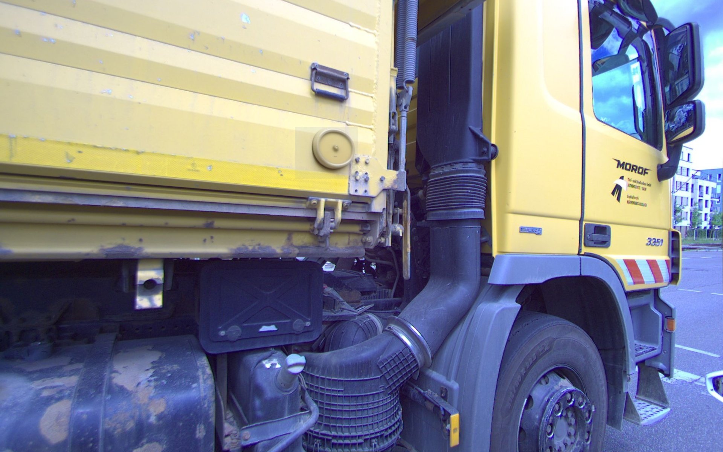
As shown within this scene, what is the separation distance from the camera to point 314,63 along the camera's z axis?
1.15 m

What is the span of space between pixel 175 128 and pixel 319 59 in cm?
54

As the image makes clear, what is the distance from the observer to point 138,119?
46.1 inches

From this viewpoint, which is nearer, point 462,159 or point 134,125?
point 134,125

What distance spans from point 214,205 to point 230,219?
0.28 feet

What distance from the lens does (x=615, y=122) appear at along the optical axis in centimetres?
202

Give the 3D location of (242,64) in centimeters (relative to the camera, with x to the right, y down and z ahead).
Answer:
(-36, -47, 110)

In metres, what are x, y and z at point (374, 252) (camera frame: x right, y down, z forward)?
(0.07, 0.17, 2.72)

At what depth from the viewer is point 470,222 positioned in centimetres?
167

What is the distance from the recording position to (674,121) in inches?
85.6

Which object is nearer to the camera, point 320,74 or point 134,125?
point 320,74

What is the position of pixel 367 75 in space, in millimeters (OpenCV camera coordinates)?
(11, -471, 1187)

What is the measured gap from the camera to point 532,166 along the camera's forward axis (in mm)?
1613

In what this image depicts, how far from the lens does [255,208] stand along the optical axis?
124 centimetres

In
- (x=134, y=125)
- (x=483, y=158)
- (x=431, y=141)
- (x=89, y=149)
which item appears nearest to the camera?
(x=89, y=149)

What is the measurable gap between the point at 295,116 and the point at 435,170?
76cm

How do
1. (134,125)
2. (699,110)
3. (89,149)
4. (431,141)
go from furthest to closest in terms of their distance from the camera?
(699,110) > (431,141) > (134,125) > (89,149)

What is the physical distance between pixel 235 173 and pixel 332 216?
1.41ft

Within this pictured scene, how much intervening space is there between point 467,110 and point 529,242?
64 centimetres

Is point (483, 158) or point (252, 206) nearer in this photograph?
point (252, 206)

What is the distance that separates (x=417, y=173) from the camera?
2040 millimetres

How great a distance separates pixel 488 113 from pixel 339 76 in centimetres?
82

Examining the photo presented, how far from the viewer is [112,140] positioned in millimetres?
1117
